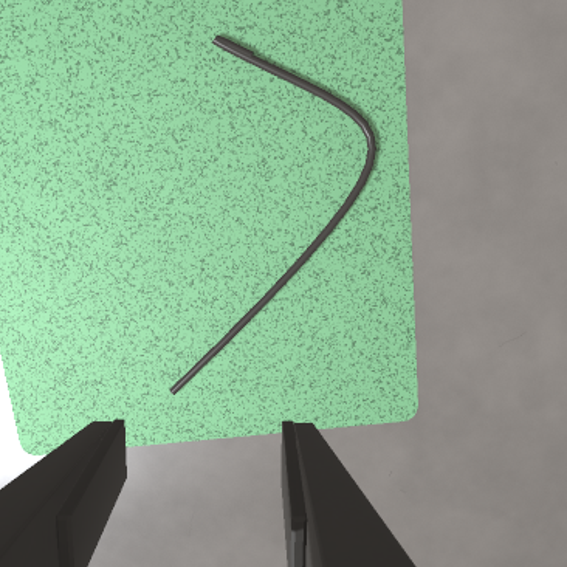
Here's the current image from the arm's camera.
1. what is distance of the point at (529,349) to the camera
0.400m
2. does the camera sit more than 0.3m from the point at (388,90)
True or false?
True
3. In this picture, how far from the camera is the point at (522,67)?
0.357m
